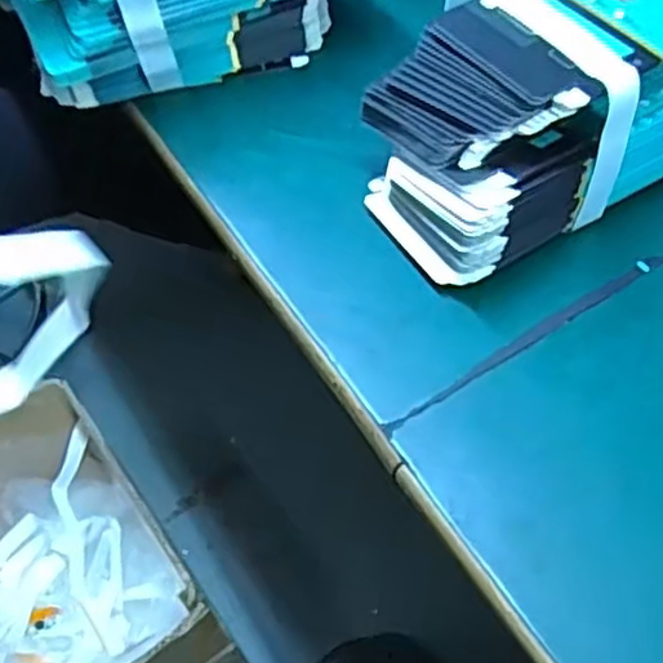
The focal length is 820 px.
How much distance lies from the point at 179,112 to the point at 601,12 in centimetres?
25.5

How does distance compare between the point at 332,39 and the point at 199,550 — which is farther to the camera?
the point at 199,550

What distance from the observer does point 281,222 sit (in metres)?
0.455

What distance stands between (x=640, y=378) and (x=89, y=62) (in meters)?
0.341

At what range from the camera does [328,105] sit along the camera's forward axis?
507 millimetres

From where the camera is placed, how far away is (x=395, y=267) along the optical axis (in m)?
0.428

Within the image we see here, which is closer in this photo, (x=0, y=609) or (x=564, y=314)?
(x=564, y=314)

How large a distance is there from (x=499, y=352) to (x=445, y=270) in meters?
0.051

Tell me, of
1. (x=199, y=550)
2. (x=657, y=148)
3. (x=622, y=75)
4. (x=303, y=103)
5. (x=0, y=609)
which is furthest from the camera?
(x=199, y=550)

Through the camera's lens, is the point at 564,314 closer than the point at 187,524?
Yes

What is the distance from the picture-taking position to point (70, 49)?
471mm

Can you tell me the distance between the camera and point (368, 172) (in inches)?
18.43

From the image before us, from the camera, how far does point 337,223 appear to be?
17.76 inches

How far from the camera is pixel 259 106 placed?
0.511 m

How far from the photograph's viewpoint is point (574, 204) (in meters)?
0.409

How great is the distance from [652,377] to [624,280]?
2.27 inches

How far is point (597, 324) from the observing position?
1.296ft

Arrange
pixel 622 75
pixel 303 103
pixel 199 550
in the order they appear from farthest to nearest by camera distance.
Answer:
pixel 199 550
pixel 303 103
pixel 622 75

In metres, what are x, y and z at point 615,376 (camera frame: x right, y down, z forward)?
(0.134, 0.021, 0.378)

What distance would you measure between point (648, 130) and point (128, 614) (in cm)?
75.3

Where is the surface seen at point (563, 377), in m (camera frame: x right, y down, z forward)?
(0.109, 0.021, 0.379)

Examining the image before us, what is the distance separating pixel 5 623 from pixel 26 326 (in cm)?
51.8

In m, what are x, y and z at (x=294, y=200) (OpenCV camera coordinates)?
(-0.020, -0.072, 0.463)
